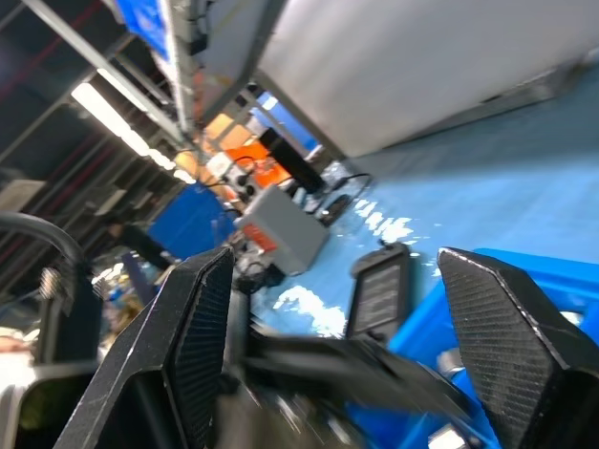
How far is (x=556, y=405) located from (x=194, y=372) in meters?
0.063

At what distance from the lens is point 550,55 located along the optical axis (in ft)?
1.738

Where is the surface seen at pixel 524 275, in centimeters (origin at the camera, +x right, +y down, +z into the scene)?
(4.7, 1.1, 7.9)

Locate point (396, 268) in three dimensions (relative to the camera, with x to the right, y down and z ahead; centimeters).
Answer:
(12.2, 5.6, 47.2)

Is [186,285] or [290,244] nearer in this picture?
[186,285]

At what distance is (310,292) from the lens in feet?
2.293

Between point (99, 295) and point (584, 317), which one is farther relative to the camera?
point (584, 317)

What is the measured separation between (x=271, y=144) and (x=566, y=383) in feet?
3.929

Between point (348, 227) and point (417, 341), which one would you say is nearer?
point (417, 341)

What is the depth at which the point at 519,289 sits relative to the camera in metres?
0.075

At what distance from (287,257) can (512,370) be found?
0.734 metres

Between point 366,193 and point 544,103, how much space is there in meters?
0.397

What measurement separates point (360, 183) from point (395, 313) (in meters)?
0.586

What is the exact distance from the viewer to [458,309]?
0.095 meters

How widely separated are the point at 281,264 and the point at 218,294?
2.449 feet

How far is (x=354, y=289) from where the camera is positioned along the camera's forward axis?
0.493 m

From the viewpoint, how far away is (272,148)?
1221mm

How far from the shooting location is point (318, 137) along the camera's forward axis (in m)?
1.289

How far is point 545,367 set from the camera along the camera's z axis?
2.46 inches

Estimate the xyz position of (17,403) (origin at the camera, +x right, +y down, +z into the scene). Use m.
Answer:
(-0.074, 0.047, 0.098)

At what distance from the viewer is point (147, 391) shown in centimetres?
6.0

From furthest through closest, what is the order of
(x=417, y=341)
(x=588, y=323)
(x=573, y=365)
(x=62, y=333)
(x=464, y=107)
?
(x=464, y=107)
(x=417, y=341)
(x=588, y=323)
(x=62, y=333)
(x=573, y=365)

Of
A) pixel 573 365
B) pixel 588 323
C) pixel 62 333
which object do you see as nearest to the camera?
pixel 573 365
